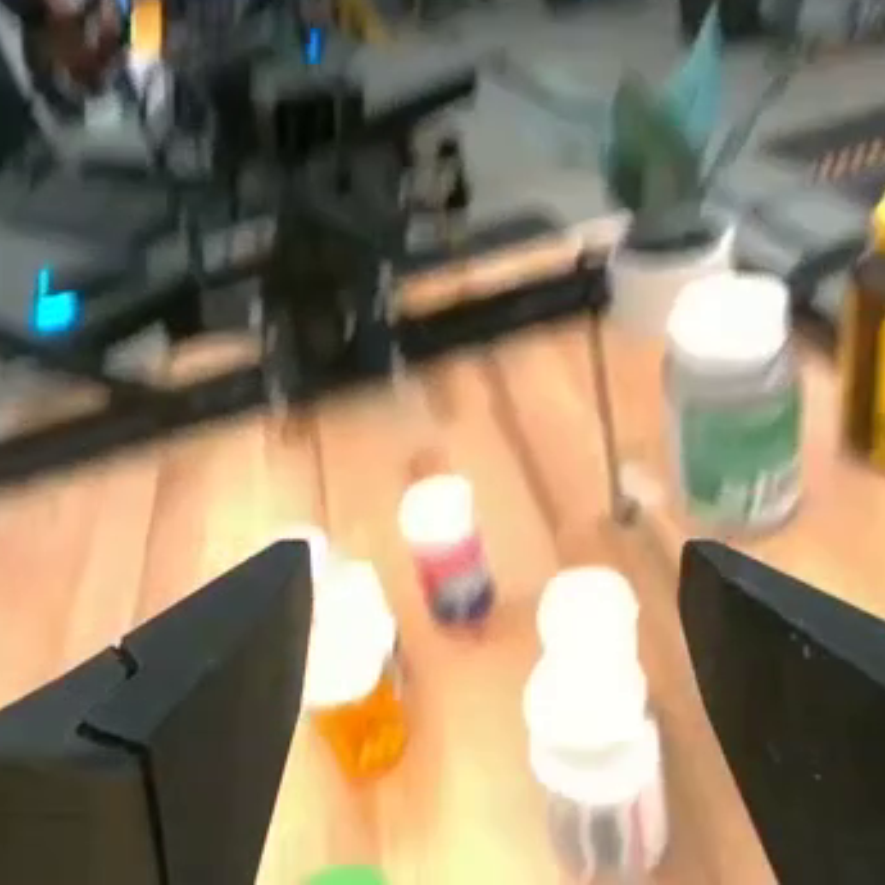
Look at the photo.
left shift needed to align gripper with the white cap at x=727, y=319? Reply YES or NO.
NO
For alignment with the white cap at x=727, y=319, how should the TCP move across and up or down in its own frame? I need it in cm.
right: 12.1 centimetres / down: 2.9 centimetres
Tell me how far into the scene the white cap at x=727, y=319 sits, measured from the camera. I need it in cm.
37.2 centimetres
